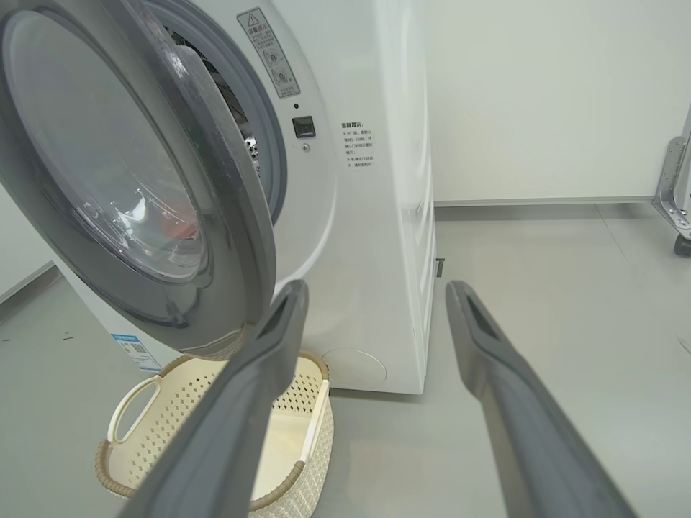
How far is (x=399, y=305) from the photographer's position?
442 mm

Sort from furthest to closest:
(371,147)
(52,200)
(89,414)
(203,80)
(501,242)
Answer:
(501,242)
(89,414)
(52,200)
(371,147)
(203,80)

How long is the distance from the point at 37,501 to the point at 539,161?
1184 millimetres

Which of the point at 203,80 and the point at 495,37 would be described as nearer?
the point at 203,80

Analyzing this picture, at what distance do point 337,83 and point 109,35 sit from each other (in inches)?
6.81

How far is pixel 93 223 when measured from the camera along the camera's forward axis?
50.2cm

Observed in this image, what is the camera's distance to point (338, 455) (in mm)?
502

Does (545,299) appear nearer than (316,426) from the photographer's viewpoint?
No

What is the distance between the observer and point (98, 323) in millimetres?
922

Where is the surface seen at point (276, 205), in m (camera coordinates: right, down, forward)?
(-0.080, -0.062, 0.419)

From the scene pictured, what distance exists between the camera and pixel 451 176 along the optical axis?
941 mm

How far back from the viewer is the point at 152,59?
0.648 feet

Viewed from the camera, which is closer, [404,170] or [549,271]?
[404,170]

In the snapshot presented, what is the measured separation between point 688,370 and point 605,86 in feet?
1.928

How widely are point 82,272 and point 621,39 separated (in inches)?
40.90

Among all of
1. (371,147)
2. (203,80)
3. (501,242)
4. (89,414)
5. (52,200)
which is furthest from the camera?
(501,242)

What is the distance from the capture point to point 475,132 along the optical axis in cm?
86.1

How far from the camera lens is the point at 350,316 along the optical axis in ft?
1.555

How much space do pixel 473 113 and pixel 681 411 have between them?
0.707 meters

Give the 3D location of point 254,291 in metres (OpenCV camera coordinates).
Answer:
(-0.073, 0.026, 0.283)

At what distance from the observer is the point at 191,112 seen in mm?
208

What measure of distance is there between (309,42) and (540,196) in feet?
2.630

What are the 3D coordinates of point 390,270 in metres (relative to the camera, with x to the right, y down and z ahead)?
(0.053, 0.013, 0.417)
